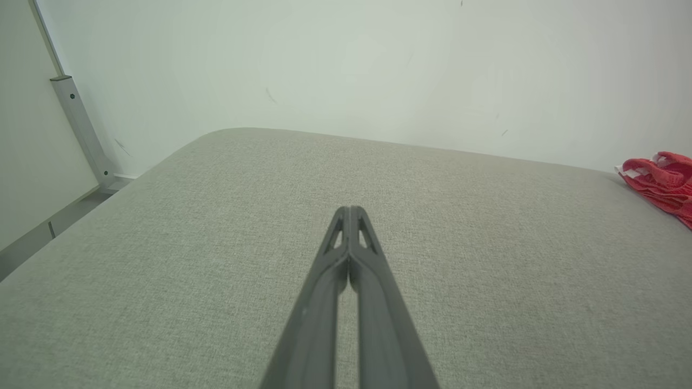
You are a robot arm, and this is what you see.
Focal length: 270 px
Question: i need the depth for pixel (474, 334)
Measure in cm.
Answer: about 18.5 cm

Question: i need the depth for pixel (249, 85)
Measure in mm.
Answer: about 603 mm

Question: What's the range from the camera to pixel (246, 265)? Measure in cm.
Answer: about 21.9 cm

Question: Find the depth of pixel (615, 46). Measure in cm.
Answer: about 50.4 cm

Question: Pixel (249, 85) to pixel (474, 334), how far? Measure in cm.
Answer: about 62.0 cm

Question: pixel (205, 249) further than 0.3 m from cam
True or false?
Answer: false

